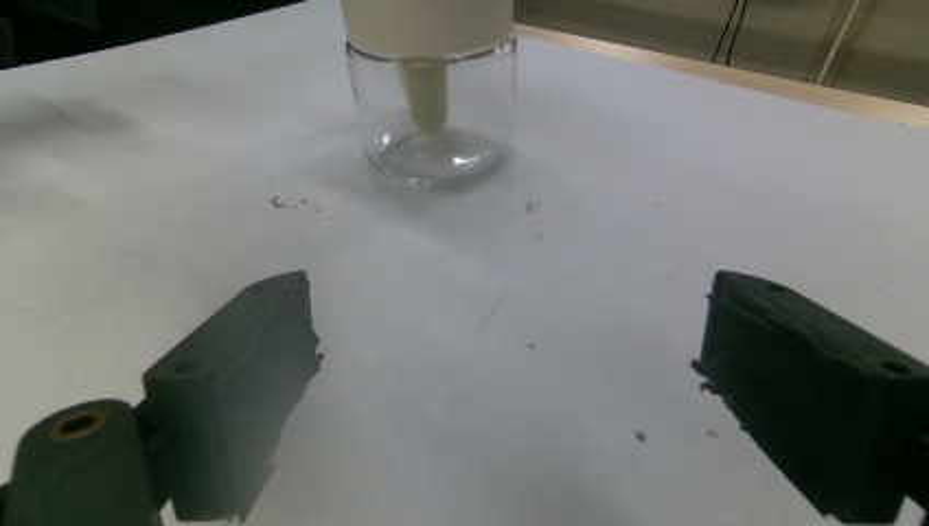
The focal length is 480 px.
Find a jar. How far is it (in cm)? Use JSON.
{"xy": [430, 49], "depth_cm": 20.2}
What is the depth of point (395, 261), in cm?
21.1
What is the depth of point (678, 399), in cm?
15.6
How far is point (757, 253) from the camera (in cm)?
20.9
